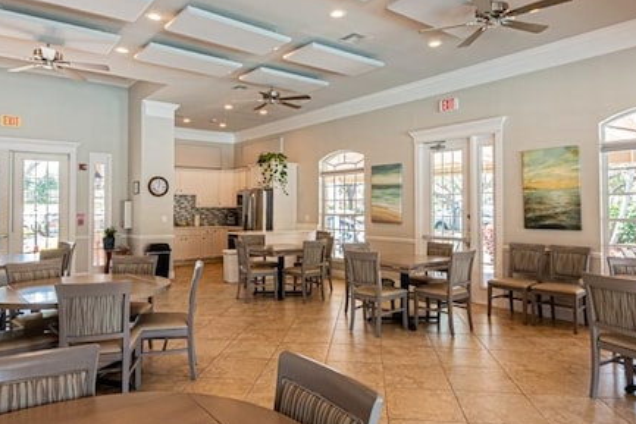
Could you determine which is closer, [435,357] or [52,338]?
[52,338]

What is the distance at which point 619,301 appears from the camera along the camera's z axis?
10.1 ft

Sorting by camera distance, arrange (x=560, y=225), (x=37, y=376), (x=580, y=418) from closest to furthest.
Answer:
1. (x=37, y=376)
2. (x=580, y=418)
3. (x=560, y=225)

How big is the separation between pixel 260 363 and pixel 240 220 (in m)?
8.39

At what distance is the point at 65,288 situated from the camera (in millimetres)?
2974

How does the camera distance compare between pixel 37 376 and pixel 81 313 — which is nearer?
pixel 37 376

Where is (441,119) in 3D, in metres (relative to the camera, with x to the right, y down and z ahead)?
(1.89, -1.40, 7.19)

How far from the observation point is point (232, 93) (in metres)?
8.11

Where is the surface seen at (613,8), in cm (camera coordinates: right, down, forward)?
(295, -203, 474)

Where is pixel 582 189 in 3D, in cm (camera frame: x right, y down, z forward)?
(319, -26, 560)

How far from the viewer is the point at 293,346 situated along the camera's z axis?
4.60 m

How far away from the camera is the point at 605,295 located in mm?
3164

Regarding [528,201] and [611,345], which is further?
[528,201]

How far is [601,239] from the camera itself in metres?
5.44

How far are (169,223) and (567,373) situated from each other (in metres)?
7.23

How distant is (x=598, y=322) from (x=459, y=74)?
4.56 m

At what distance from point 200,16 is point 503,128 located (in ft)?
13.4

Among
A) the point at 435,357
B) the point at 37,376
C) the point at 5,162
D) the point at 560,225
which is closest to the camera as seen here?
the point at 37,376

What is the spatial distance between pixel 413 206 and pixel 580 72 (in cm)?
298

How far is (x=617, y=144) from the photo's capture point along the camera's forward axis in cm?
537

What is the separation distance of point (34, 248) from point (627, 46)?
9.17 metres

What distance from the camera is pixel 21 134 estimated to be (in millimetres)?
8064

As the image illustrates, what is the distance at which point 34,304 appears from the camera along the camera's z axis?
3.06 meters
